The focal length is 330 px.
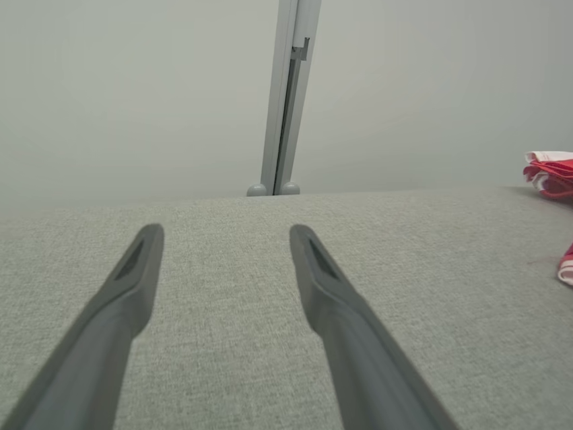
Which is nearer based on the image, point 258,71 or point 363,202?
point 363,202

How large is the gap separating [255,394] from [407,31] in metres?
0.64

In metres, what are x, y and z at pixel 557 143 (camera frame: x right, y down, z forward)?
(0.637, -0.171, 0.851)

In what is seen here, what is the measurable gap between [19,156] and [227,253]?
489mm

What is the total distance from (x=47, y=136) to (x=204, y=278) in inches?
18.46

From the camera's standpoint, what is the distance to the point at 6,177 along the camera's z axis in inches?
19.56

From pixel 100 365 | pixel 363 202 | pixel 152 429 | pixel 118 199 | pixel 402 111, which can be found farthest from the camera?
pixel 402 111

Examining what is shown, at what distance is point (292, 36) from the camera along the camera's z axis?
21.49 inches

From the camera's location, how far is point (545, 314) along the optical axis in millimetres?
230

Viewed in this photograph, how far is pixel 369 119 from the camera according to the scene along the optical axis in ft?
2.19

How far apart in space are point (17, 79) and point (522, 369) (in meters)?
0.66

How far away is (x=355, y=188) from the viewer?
29.43 inches

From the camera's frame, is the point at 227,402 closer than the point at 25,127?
Yes

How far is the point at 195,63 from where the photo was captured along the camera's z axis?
0.51 meters

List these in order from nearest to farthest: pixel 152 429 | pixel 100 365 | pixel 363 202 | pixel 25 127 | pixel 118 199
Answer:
pixel 100 365 → pixel 152 429 → pixel 363 202 → pixel 25 127 → pixel 118 199

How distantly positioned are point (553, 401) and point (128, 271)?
0.686ft

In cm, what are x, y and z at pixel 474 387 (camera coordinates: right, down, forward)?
(9.2, 8.4, 17.4)

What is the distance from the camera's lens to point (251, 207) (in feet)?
1.07

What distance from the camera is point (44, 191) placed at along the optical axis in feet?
1.74

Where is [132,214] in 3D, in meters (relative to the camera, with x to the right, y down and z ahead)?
(-0.144, -0.001, 0.292)

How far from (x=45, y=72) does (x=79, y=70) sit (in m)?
0.05

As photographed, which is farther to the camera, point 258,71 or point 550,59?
point 550,59

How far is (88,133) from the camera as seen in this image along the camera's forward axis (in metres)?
0.51
